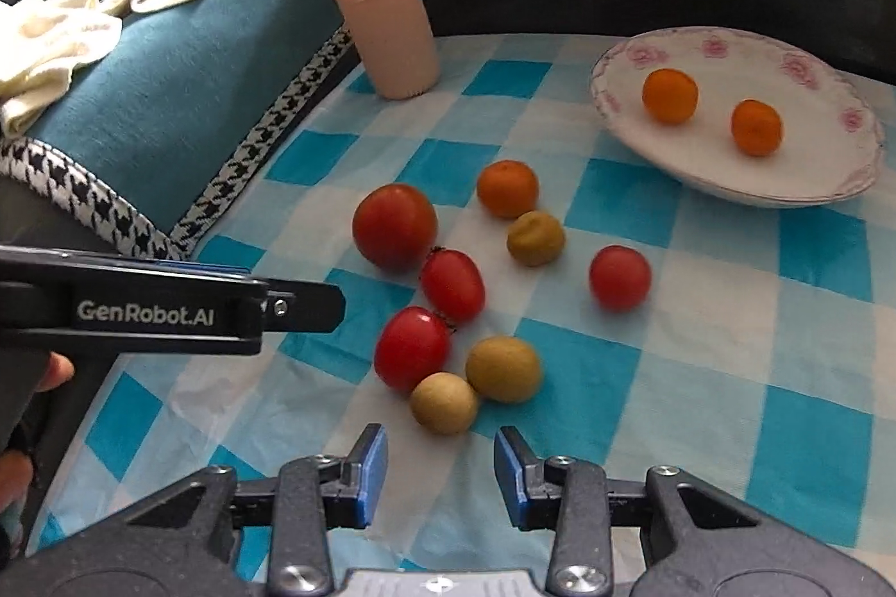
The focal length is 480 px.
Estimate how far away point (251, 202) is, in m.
0.32
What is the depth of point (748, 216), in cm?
20.2
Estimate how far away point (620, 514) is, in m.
0.09
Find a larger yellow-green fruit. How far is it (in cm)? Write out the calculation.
Location: (503, 370)
Edge pixels: (464, 369), (542, 369)
Apparent size = 542 − 464 = 78 px
Real size ≈ 3.0 cm
Distance from the camera = focal length × real size ÷ apparent size = 480 × 3.0 ÷ 78 = 18.5 cm
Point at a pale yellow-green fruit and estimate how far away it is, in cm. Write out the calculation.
Location: (442, 402)
Edge pixels: (422, 380), (470, 428)
Apparent size = √((470 − 422)² + (428 − 380)²) = 68 px
Real size ≈ 2.6 cm
Distance from the camera = focal length × real size ÷ apparent size = 480 × 2.6 ÷ 68 = 18.4 cm
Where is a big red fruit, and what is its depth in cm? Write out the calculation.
Location: (395, 226)
Edge pixels: (370, 261), (420, 191)
Apparent size = √((420 − 370)² + (261 − 191)²) = 86 px
Real size ≈ 4.2 cm
Distance from the camera = focal length × real size ÷ apparent size = 480 × 4.2 ÷ 86 = 23.4 cm
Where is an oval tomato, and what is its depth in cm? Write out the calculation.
Location: (453, 285)
Edge pixels: (433, 251), (473, 320)
Apparent size = √((473 − 433)² + (320 − 251)²) = 80 px
Real size ≈ 3.7 cm
Distance from the camera = focal length × real size ÷ apparent size = 480 × 3.7 ÷ 80 = 22.2 cm
